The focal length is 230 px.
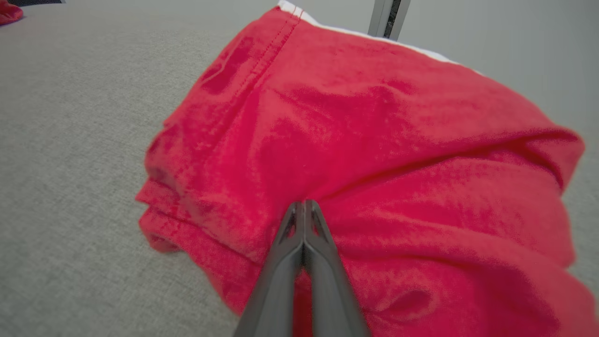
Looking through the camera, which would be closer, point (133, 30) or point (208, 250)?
point (208, 250)

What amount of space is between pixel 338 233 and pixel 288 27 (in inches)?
4.56

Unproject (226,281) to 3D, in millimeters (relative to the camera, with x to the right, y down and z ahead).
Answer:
(-26, 42, 85)

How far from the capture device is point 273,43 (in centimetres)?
12.7

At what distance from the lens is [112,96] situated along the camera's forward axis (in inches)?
6.57

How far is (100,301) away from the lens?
0.08 metres

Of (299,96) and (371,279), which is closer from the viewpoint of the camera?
(371,279)

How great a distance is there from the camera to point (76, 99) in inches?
6.40

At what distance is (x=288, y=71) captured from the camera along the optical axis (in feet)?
0.40

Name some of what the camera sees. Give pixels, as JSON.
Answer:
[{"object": "red fabric", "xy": [375, 130]}]

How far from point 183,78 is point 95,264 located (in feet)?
0.49

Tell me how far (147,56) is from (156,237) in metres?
0.20

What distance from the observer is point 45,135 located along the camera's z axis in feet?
0.45

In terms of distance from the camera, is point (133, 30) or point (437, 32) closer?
point (133, 30)

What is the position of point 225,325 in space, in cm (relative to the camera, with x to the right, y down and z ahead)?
(-2.7, 5.7, 8.3)

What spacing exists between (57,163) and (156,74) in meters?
0.10

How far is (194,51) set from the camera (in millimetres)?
230

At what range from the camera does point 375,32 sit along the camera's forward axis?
0.49 metres
